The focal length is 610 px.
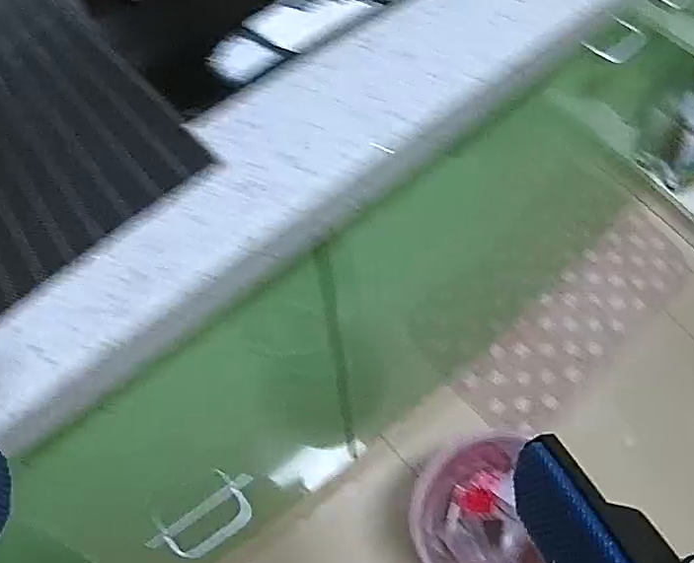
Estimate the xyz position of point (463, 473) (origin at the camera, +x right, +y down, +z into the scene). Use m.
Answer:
(0.173, 0.275, 0.840)

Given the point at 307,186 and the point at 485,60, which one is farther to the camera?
the point at 485,60

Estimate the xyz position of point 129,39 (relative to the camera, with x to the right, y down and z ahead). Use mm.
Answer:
(-153, -176, 395)

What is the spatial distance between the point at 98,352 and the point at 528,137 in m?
0.388

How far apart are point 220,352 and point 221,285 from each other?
3.23 inches

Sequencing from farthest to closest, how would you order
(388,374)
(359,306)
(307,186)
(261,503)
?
(261,503)
(388,374)
(359,306)
(307,186)

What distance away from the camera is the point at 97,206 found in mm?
326

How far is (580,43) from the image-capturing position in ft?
1.385

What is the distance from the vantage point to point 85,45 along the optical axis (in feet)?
1.323

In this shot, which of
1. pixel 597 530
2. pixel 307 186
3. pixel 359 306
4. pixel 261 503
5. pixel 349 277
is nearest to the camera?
pixel 597 530

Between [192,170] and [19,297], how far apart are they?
0.122 meters

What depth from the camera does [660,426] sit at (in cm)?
100.2

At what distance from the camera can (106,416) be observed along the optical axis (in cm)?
33.4

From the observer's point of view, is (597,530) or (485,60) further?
(485,60)

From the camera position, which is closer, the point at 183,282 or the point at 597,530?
the point at 597,530

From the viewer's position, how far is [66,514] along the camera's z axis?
0.398 meters

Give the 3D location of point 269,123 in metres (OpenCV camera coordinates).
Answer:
(-0.045, -0.093, 0.348)

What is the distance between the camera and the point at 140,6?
1.361ft

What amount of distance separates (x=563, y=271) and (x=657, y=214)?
0.325 m

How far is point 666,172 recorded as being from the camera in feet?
3.666

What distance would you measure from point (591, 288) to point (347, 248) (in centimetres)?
88.1

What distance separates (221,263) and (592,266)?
102.9cm

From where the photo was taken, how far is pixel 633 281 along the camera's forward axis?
1144 mm
